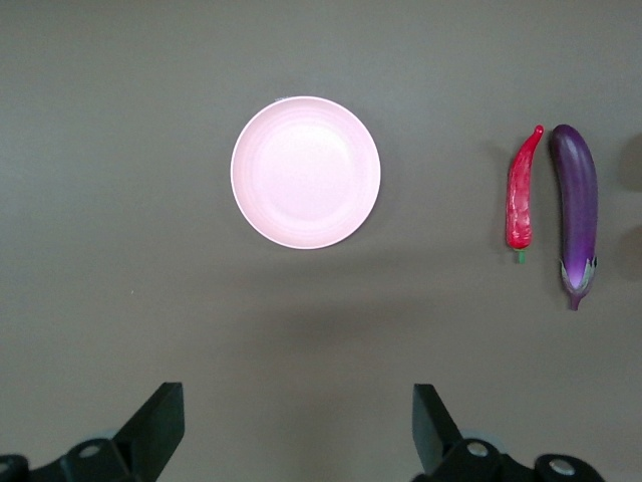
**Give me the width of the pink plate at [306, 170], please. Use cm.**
19.5

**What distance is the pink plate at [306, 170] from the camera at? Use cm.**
52.6

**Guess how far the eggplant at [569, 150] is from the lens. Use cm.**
48.2

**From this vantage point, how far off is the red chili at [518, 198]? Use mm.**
509

